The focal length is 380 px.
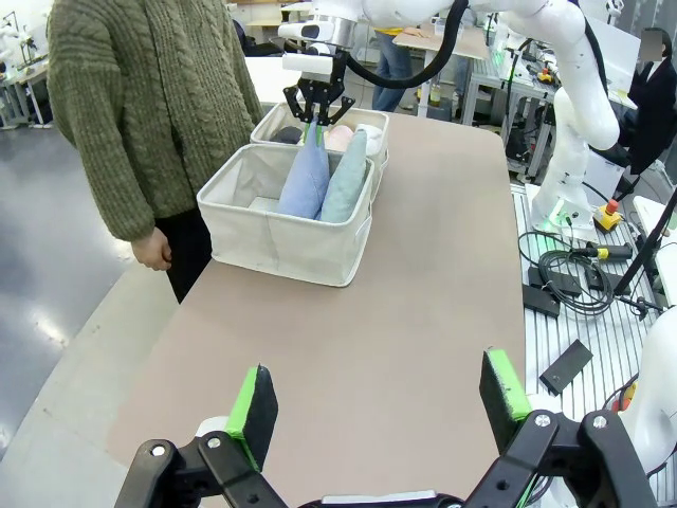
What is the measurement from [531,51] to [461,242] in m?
3.22

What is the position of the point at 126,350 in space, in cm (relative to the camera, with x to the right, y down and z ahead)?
(-96.3, 42.4, 153.6)

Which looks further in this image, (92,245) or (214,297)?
(92,245)

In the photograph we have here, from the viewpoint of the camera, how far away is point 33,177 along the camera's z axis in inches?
104.83

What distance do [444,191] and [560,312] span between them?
411mm

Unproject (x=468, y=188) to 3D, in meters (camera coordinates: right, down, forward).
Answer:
(0.322, -0.170, 0.896)

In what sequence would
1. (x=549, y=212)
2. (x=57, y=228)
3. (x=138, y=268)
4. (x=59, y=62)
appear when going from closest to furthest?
(x=59, y=62) < (x=549, y=212) < (x=138, y=268) < (x=57, y=228)

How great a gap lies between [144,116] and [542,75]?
2.66 metres

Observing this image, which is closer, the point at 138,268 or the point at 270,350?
the point at 270,350

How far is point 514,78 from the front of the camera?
223.0 cm

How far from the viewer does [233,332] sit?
23.73 inches

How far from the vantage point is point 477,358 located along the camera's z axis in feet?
1.89

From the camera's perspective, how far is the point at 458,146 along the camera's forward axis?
41.12 inches

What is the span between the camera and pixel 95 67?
0.50 metres

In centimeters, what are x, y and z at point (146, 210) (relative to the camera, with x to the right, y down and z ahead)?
(-35.8, -9.0, 65.6)

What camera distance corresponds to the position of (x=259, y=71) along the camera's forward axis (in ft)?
5.08

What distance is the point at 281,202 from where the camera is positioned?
69.0 cm

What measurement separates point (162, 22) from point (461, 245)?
74.2cm

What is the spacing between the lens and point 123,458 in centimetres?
43.6

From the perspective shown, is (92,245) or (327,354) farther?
(92,245)

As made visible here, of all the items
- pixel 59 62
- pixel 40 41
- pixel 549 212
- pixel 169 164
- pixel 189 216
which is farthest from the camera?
pixel 40 41

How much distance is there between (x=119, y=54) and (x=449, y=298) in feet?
2.46

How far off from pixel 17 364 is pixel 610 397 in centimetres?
236.1
